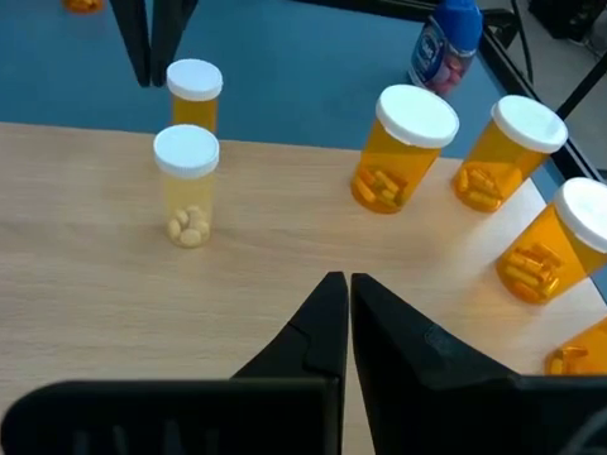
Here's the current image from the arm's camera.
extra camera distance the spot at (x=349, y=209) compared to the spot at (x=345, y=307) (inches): 6.8
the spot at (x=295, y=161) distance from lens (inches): 10.6
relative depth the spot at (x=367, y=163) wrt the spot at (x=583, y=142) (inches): -77.9
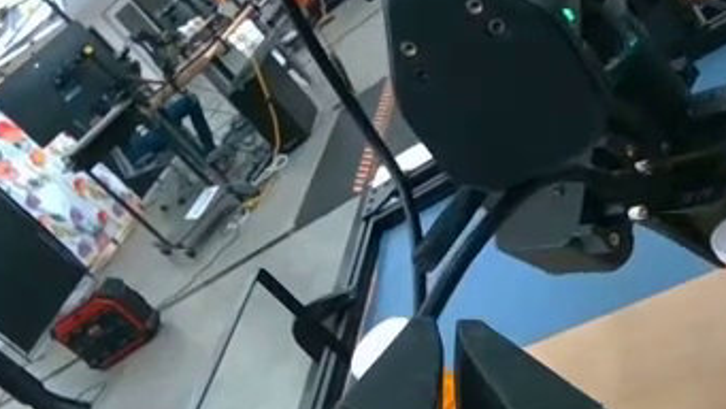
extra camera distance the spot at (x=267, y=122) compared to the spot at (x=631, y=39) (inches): 159.4
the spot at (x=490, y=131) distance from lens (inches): 8.7
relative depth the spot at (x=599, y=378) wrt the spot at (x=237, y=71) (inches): -152.3
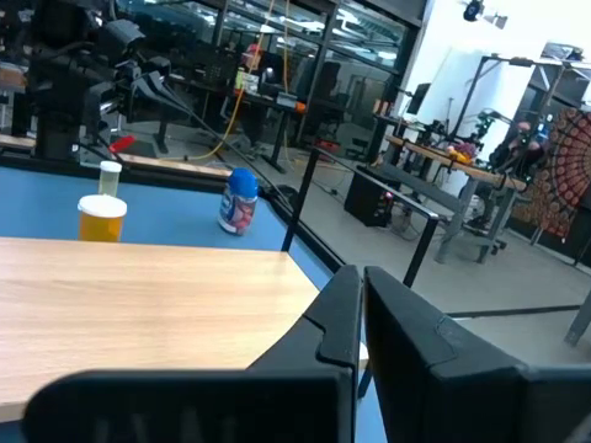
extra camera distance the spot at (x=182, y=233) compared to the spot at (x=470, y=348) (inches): 17.3
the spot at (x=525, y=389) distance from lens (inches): 1.4
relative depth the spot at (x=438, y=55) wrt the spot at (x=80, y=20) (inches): 114.4
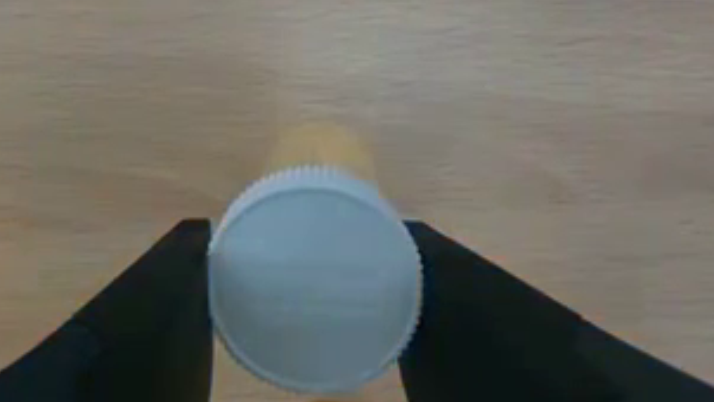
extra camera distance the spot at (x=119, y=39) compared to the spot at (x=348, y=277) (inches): 2.4
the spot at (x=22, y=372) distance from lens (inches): 2.4
